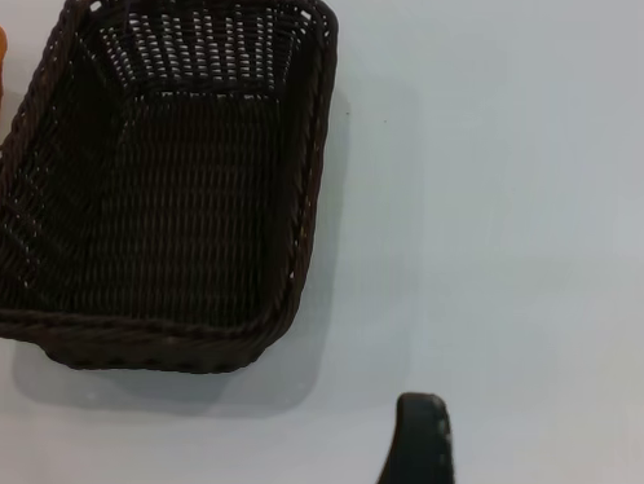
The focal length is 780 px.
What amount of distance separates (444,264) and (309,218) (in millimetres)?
128

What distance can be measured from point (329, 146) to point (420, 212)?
0.09m

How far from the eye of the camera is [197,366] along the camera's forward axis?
1.597 ft

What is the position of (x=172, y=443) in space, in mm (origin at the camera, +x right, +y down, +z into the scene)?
(-91, 123, 488)

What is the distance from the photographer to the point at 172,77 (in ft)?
2.11

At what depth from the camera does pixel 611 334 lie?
0.51 meters

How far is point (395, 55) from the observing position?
0.66 metres

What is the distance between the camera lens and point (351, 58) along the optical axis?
663 millimetres

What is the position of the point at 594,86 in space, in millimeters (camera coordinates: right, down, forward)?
(219, -126, 632)

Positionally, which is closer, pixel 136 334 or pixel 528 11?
pixel 136 334

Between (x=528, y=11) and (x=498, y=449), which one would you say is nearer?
(x=498, y=449)

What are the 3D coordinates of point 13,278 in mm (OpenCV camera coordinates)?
(-188, 22, 489)

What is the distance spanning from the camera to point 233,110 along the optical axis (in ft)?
2.07

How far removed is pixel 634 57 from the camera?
2.123 feet

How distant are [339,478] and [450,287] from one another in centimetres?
14.9

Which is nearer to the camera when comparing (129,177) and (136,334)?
(136,334)

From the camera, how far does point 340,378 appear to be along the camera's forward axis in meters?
0.51

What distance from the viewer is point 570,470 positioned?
18.26 inches

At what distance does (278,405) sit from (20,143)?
0.772 ft

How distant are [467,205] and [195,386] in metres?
0.23

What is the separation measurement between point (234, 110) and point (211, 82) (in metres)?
0.03
